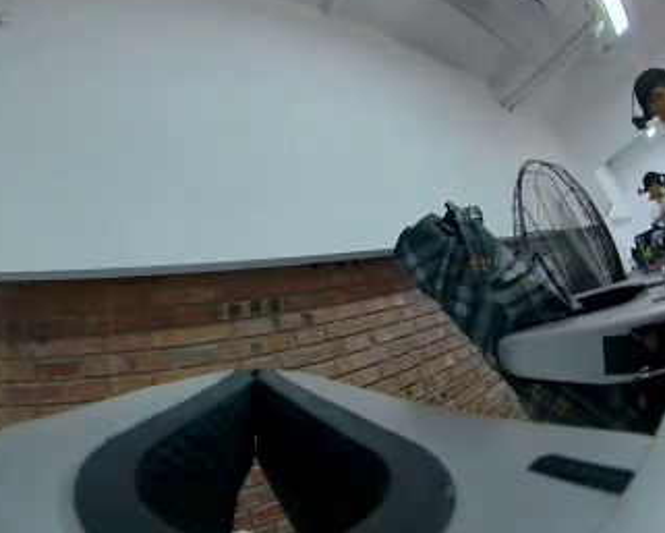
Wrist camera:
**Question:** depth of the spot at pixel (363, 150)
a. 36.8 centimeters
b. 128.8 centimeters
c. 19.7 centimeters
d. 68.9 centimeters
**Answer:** b

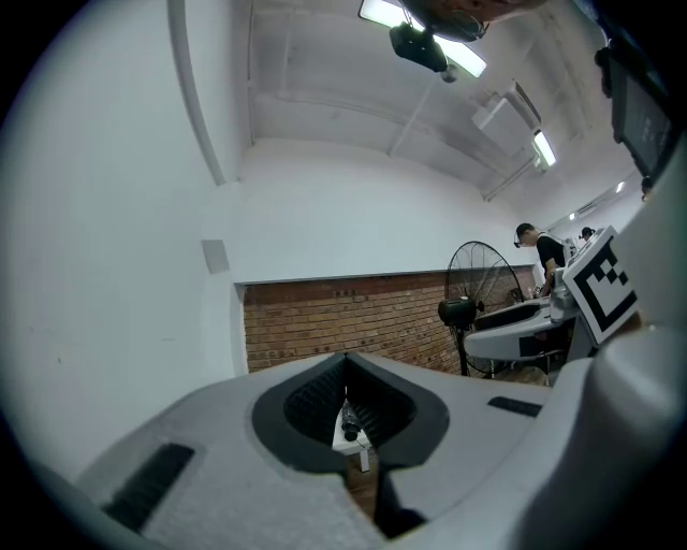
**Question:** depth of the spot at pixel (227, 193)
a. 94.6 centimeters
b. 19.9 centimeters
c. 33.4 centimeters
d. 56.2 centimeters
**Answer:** a

